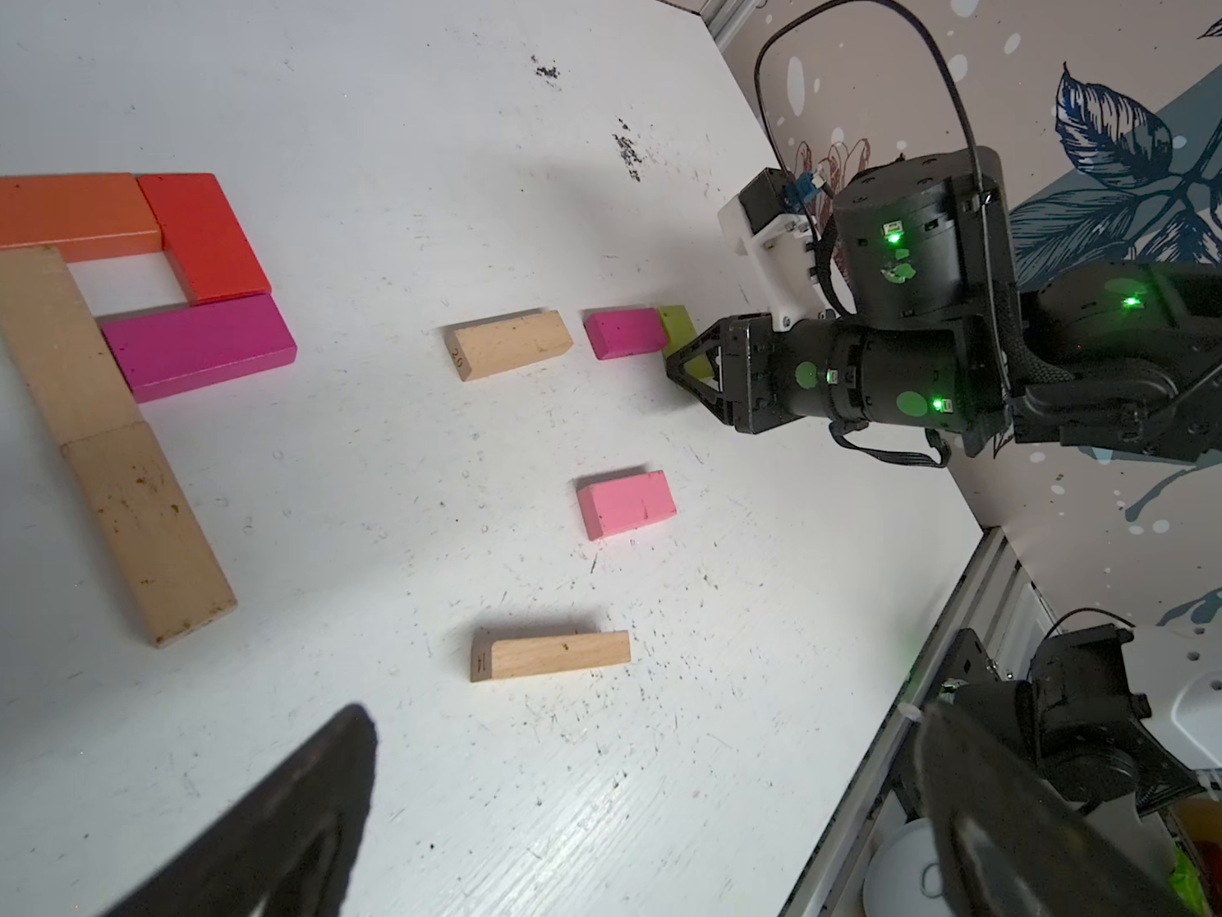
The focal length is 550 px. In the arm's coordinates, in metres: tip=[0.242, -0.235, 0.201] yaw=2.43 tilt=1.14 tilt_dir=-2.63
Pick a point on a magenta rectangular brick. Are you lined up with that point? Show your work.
Magenta rectangular brick: pixel (184, 350)
Going straight down, the gripper lands at: (367, 761)
Gap right in the image: about -0.109 m
Gap up in the image: about 0.134 m
Image right, in the arm's axes = (cos(yaw), sin(yaw)) = (cos(2.43), sin(2.43)) = (-0.757, 0.653)
Image up, in the arm's axes = (-sin(yaw), cos(yaw)) = (-0.653, -0.757)
Move = gap right * image right + gap up * image up = -0.109 * (-0.757, 0.653) + 0.134 * (-0.653, -0.757) = (-0.005, -0.173) m
Goal = tip + move = (0.242, -0.235) + (-0.005, -0.173) = (0.237, -0.408) m
Distance to move = sqrt((-0.005)^2 + (-0.173)^2) = 0.173 m
Lined up (within 0.02 m)? 0.173 >= 0.02, so no
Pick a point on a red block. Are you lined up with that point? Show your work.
Red block: pixel (217, 268)
Going straight down, the gripper lands at: (367, 761)
Gap right in the image: about -0.111 m
Gap up in the image: about 0.175 m
Image right, in the arm's axes = (cos(yaw), sin(yaw)) = (cos(2.43), sin(2.43)) = (-0.757, 0.653)
Image up, in the arm's axes = (-sin(yaw), cos(yaw)) = (-0.653, -0.757)
Move = gap right * image right + gap up * image up = -0.111 * (-0.757, 0.653) + 0.175 * (-0.653, -0.757) = (-0.030, -0.205) m
Goal = tip + move = (0.242, -0.235) + (-0.030, -0.205) = (0.212, -0.440) m
Distance to move = sqrt((-0.030)^2 + (-0.205)^2) = 0.207 m
Lined up (within 0.02 m)? 0.207 >= 0.02, so no
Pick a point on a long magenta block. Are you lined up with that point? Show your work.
Long magenta block: pixel (622, 333)
Going straight down, the gripper lands at: (367, 761)
Gap right in the image: about 0.104 m
Gap up in the image: about 0.243 m
Image right, in the arm's axes = (cos(yaw), sin(yaw)) = (cos(2.43), sin(2.43)) = (-0.757, 0.653)
Image up, in the arm's axes = (-sin(yaw), cos(yaw)) = (-0.653, -0.757)
Move = gap right * image right + gap up * image up = 0.104 * (-0.757, 0.653) + 0.243 * (-0.653, -0.757) = (-0.237, -0.116) m
Goal = tip + move = (0.242, -0.235) + (-0.237, -0.116) = (0.005, -0.351) m
Distance to move = sqrt((-0.237)^2 + (-0.116)^2) = 0.264 m
Lined up (within 0.02 m)? 0.264 >= 0.02, so no
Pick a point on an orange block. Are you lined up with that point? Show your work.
Orange block: pixel (80, 213)
Going straight down, the gripper lands at: (367, 761)
Gap right in the image: about -0.158 m
Gap up in the image: about 0.175 m
Image right, in the arm's axes = (cos(yaw), sin(yaw)) = (cos(2.43), sin(2.43)) = (-0.757, 0.653)
Image up, in the arm's axes = (-sin(yaw), cos(yaw)) = (-0.653, -0.757)
Move = gap right * image right + gap up * image up = -0.158 * (-0.757, 0.653) + 0.175 * (-0.653, -0.757) = (0.005, -0.236) m
Goal = tip + move = (0.242, -0.235) + (0.005, -0.236) = (0.247, -0.471) m
Distance to move = sqrt(0.005^2 + (-0.236)^2) = 0.236 m
Lined up (within 0.02 m)? 0.236 >= 0.02, so no
